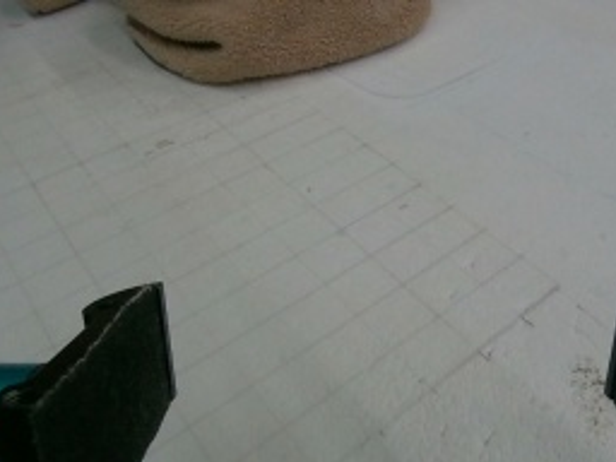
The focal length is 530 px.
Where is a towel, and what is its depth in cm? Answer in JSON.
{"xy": [282, 30], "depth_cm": 29.2}
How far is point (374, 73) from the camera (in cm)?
30.8
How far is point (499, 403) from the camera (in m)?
0.172
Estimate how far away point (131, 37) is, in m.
0.338
